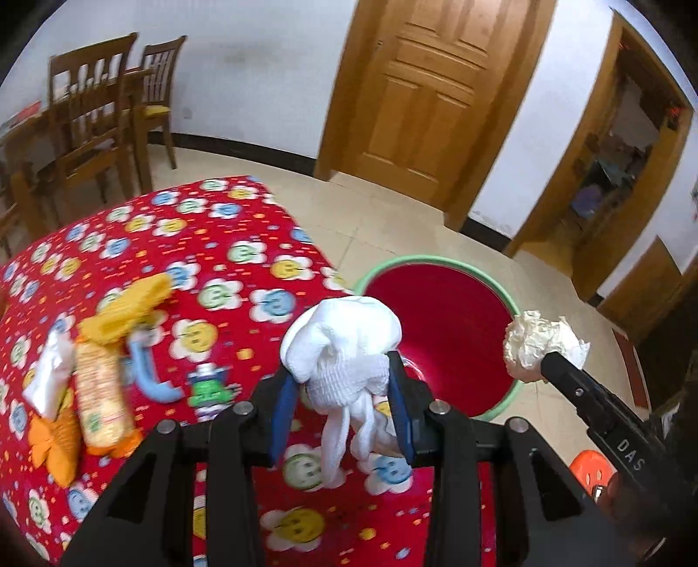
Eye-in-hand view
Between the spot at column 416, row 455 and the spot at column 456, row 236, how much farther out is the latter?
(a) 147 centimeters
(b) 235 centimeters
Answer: a
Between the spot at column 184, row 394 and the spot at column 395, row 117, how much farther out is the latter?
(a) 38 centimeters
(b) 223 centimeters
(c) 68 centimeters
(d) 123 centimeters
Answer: d
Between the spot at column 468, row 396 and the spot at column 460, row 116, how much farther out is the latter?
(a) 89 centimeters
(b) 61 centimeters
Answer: a
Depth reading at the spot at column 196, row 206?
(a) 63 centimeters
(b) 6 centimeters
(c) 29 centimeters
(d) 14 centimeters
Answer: c
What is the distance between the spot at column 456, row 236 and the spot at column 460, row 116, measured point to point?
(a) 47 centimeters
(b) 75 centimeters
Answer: b
